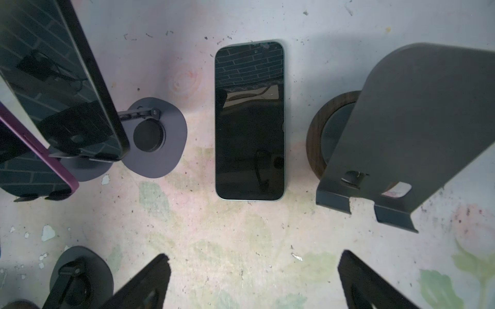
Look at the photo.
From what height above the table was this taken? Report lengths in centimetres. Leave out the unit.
18.1
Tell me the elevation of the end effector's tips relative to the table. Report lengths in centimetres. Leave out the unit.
8.6
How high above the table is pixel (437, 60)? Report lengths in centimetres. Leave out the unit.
9.8
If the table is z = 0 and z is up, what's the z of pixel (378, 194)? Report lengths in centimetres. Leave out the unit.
4.3
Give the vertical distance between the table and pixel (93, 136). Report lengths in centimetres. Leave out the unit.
7.9
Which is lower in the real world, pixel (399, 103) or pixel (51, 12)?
pixel (399, 103)
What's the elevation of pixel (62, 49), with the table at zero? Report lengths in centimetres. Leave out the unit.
10.6
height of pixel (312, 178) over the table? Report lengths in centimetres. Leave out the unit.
0.0
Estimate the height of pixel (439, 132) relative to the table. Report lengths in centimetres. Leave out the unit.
7.9
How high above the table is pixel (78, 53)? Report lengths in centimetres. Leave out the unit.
10.5
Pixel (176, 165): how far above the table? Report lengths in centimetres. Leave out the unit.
0.0
